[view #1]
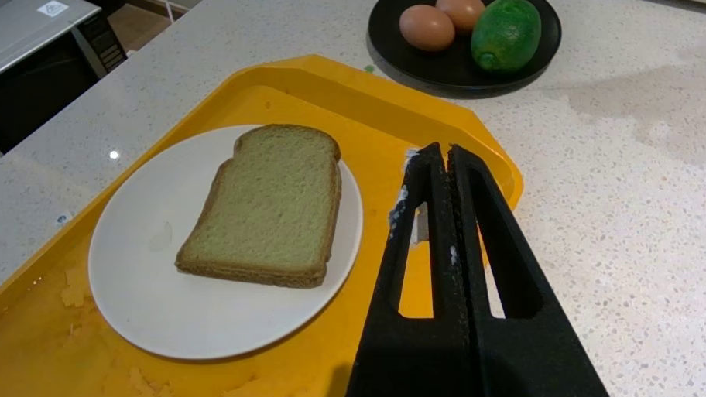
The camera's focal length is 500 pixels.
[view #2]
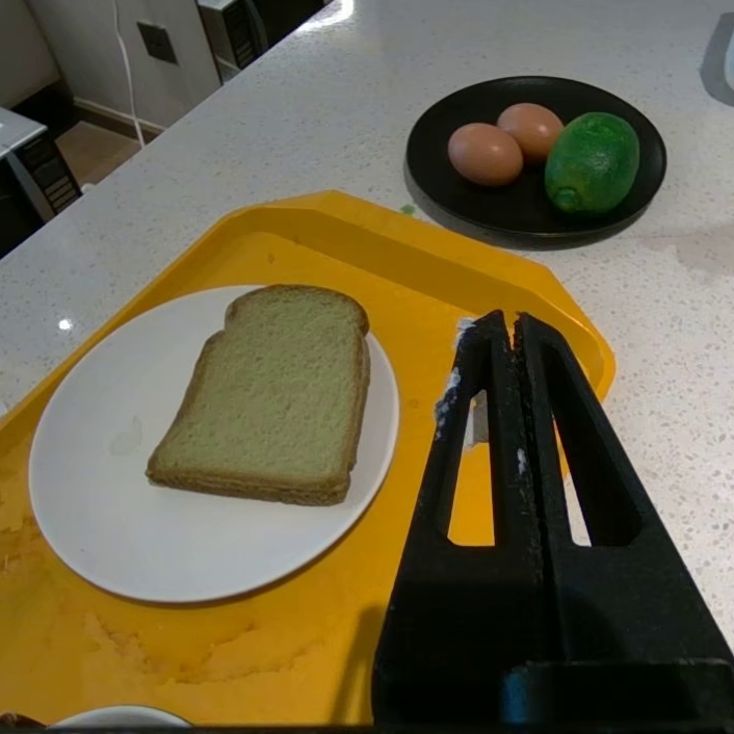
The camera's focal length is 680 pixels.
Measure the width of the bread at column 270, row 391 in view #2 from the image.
4.1 inches

